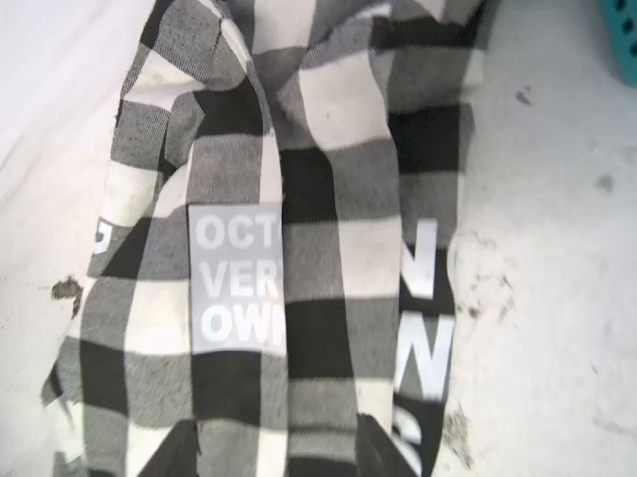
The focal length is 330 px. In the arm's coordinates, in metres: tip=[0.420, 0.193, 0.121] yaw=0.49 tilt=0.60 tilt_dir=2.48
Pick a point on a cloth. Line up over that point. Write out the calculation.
Cloth: pixel (305, 67)
Spot straight below the gripper: (311, 362)
Error right in the image ~ 0.000 m
Error up in the image ~ 0.146 m
Image right, in the arm's axes = (cos(yaw), sin(yaw)) = (cos(0.49), sin(0.49)) = (0.882, 0.471)
Image up, in the arm's axes = (-sin(yaw), cos(yaw)) = (-0.471, 0.882)
Move = error right * image right + error up * image up = 0.000 * (0.882, 0.471) + 0.146 * (-0.471, 0.882) = (-0.069, 0.129) m
Target = tip + move = (0.420, 0.193) + (-0.069, 0.129) = (0.351, 0.322) m
Distance to move = sqrt((-0.069)**2 + 0.129**2) = 0.146 m
Lined up before the move (within 0.02 m)? 0.146 >= 0.02, so no
